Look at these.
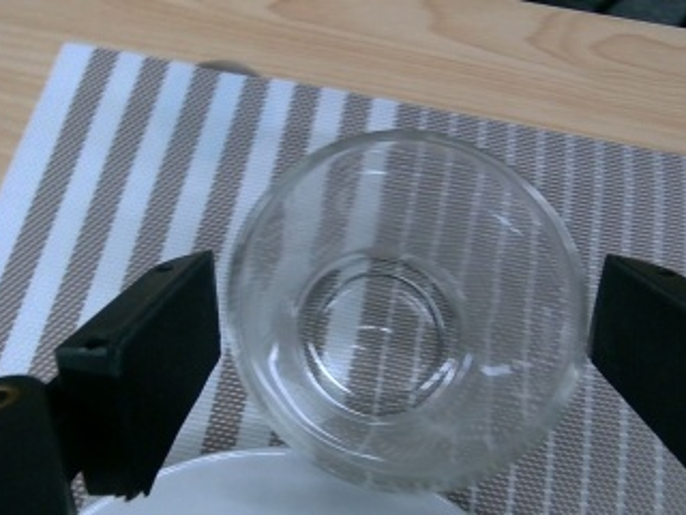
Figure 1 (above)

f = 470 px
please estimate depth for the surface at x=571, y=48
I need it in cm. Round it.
21 cm
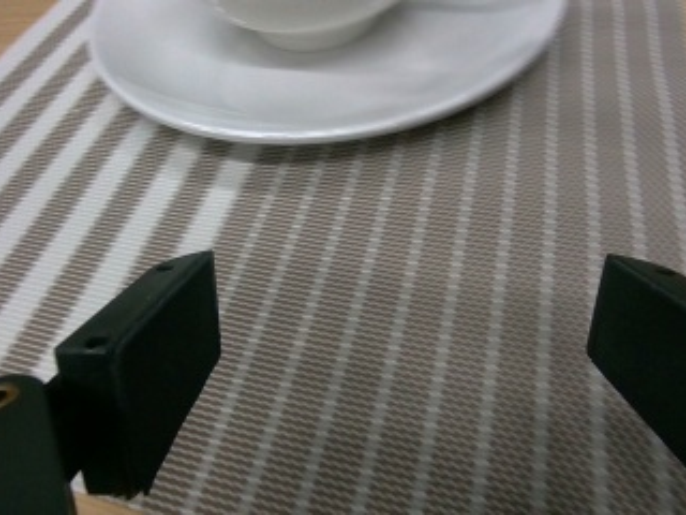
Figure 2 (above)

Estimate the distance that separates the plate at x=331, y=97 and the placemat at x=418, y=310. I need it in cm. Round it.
9 cm
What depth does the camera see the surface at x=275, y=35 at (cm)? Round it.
19 cm
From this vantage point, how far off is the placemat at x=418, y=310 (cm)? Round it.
13 cm
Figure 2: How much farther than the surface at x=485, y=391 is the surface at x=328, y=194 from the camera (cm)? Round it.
4 cm
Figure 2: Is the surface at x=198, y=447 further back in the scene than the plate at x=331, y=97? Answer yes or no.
No
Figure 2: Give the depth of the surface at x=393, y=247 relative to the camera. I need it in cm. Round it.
14 cm
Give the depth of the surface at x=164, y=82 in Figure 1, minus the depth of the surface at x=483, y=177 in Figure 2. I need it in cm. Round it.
5 cm
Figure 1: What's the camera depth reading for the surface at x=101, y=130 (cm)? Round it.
20 cm
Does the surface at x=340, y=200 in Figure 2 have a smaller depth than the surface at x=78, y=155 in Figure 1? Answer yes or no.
Yes
